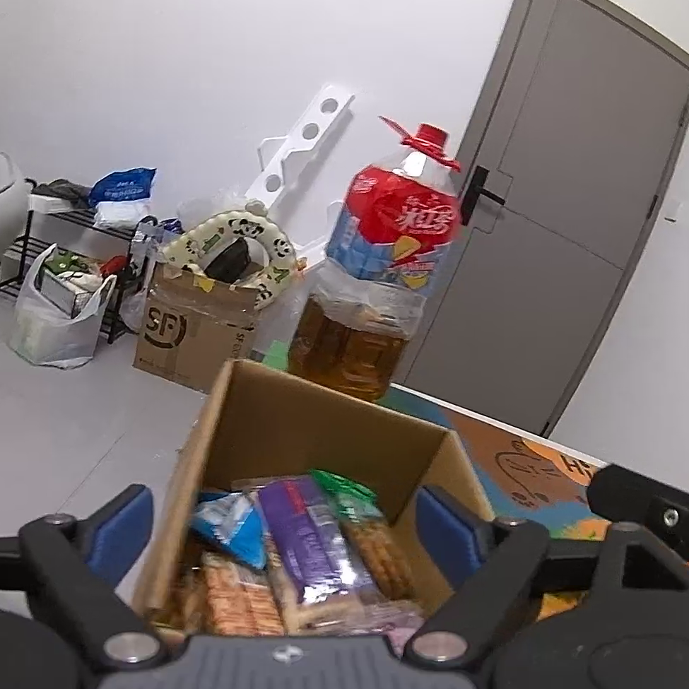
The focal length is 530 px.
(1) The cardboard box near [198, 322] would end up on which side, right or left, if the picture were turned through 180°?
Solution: right
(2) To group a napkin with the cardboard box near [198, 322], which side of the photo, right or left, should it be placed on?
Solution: left
